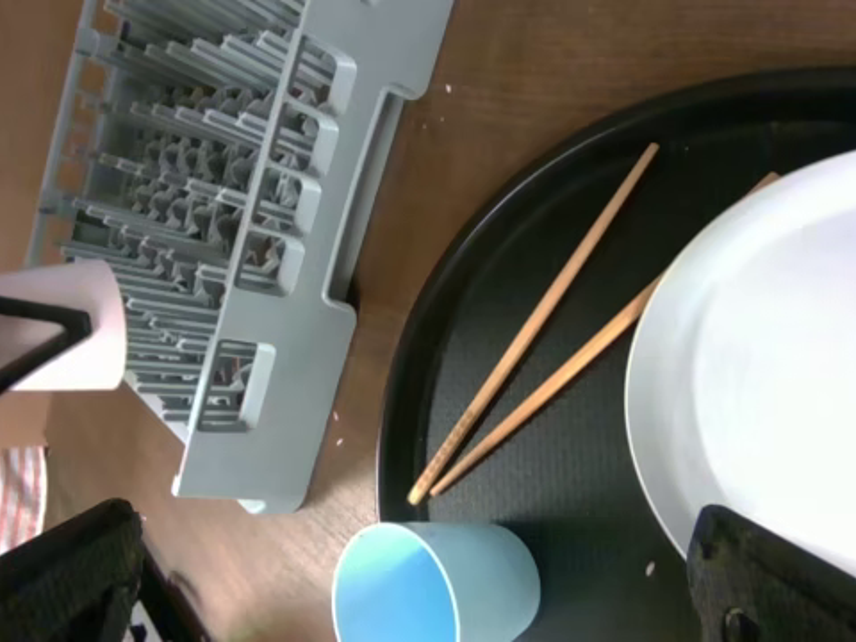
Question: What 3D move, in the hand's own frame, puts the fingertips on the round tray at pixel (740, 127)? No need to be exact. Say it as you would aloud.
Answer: right fifteen centimetres / up four centimetres / forward twenty centimetres

